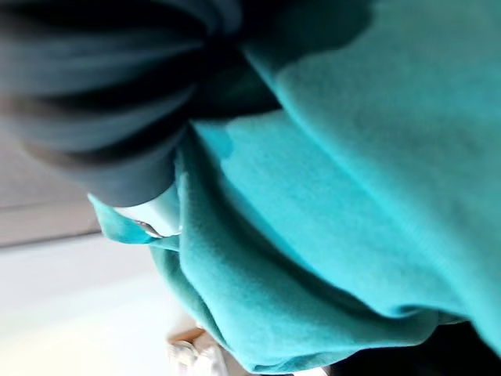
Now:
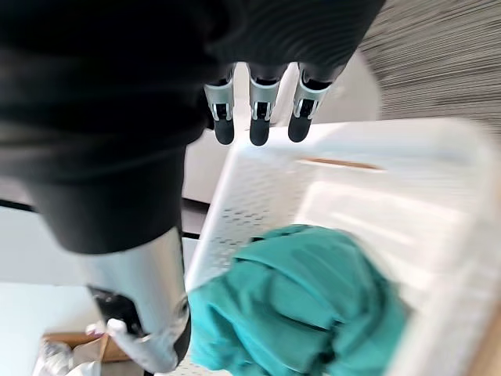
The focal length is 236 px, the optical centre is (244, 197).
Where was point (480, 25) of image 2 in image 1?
out of view
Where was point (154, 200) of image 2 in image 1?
moved
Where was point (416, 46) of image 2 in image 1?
out of view
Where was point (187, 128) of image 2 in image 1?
on the gripper
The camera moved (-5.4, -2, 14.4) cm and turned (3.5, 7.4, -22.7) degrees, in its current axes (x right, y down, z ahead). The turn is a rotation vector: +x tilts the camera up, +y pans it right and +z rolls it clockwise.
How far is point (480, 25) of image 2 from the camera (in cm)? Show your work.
Match in image 1: out of view, so can't triangulate
Depth ≈ 67.2 cm
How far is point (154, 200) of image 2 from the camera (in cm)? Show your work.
Match in image 1: it moved, so can't triangulate
Depth ≈ 6.8 cm
